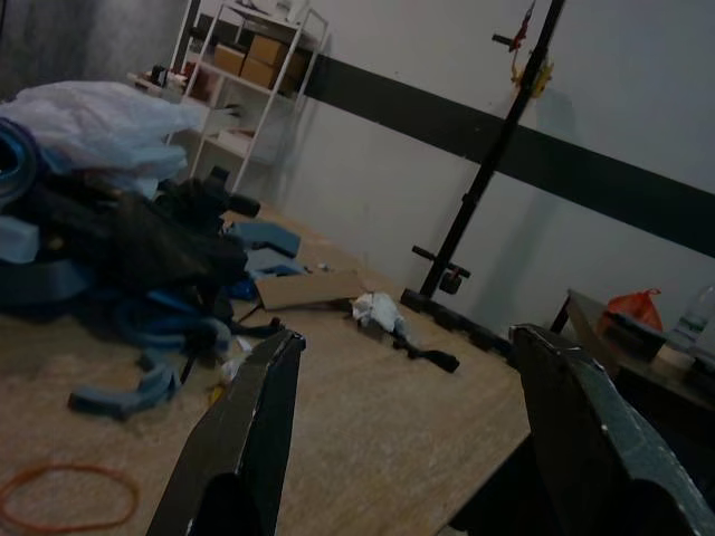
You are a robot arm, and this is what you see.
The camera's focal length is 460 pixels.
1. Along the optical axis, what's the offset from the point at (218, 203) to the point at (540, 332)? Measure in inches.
-16.9
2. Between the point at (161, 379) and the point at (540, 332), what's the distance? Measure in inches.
9.5
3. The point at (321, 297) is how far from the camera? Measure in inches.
20.2
